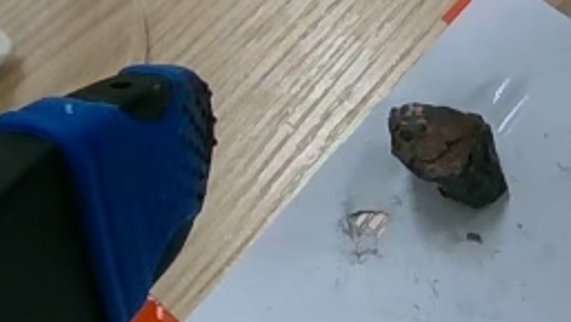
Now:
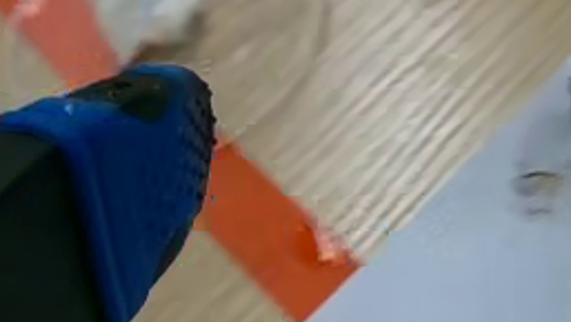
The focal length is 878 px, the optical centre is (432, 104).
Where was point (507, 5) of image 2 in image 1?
[335, 33]
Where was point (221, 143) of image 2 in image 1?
hidden
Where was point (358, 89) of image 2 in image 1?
hidden
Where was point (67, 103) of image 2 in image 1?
on the gripper
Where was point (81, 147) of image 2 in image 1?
on the gripper
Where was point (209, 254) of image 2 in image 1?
out of view
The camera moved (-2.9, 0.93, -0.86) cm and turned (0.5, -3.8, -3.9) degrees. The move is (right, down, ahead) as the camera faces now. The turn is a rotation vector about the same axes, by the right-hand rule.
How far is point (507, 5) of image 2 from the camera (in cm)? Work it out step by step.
Match in image 1: (335, 33)
Lens distortion: small
Corrected for the turn = (335, 33) rotated by (-0.5, 3.8, 3.9) degrees = (398, 37)
Parallax in x = 398 − 507 = -109 px
Pixels from centre = 398 − 432 = -34 px
Depth = (focal length × move right − pixels from centre × move ahead) / parallax = (878 × (-2.9) − (-34) × (-0.86)) / (-109) = (-2546.2 − 29.24) / (-109) = -2575.44 / (-109) = 23.6 cm
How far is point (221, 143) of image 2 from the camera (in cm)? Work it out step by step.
Match in image 1: hidden, so can't triangulate
Depth ≈ 22.2 cm
